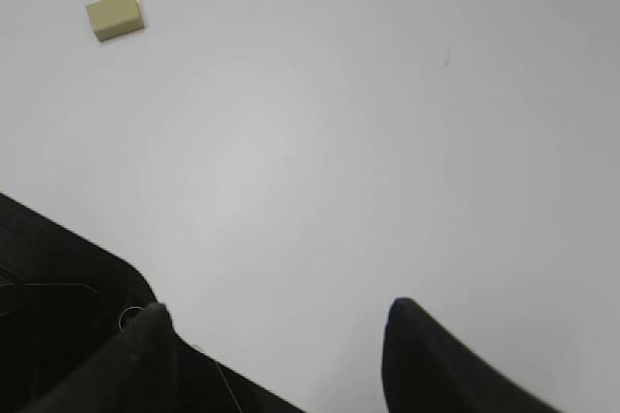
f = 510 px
how much do i slide the jaws over and up or down so they're lined up on the eraser
(Unit: cm) Use signs: + is left and up. (10.1, 6.1)
Approach-axis distance from fingertips to the eraser, please. (Unit: cm) 26.0
